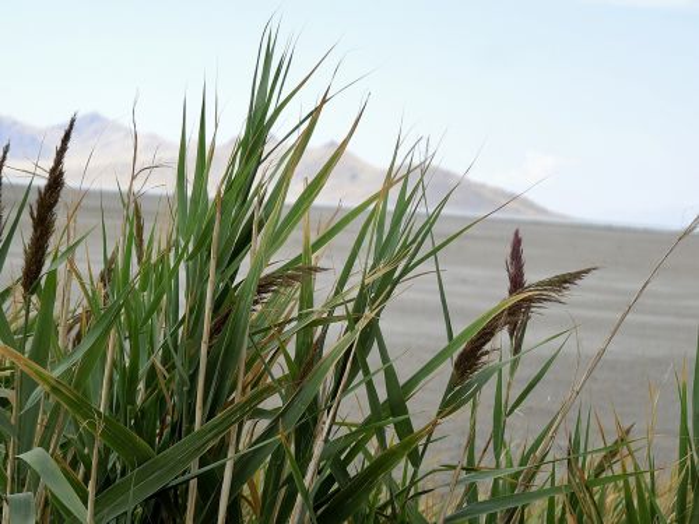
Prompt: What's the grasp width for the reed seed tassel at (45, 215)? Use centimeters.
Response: Roughly 4 cm.

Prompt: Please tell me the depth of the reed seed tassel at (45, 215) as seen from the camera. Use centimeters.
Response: Roughly 243 cm.

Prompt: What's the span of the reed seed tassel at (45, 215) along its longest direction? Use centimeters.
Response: Roughly 25 cm.

